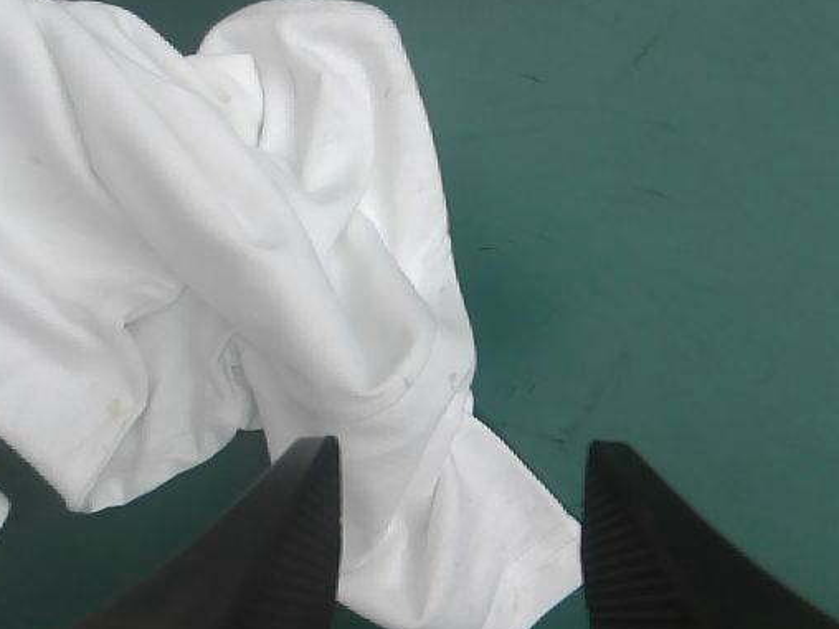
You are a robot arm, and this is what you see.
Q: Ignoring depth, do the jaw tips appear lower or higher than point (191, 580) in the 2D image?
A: higher
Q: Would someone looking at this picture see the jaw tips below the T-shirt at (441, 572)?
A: no
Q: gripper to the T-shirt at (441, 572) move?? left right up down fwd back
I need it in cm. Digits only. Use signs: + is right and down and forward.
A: (-0.5, 9.6, 9.8)
